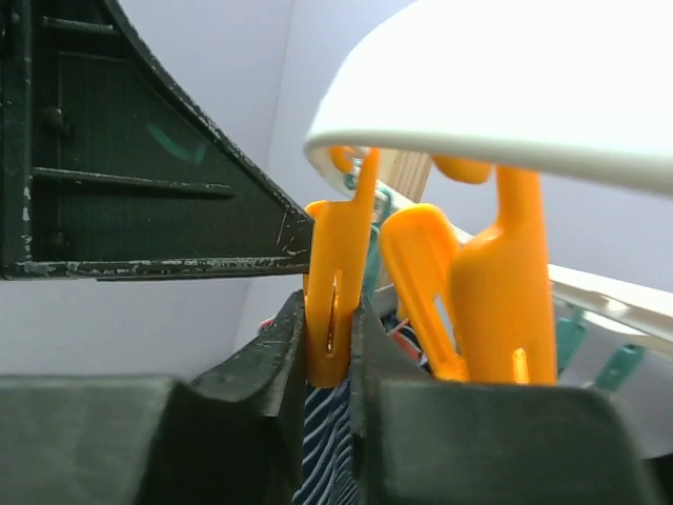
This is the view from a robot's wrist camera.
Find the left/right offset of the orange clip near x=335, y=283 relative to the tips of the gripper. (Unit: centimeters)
Right by 0.3 cm
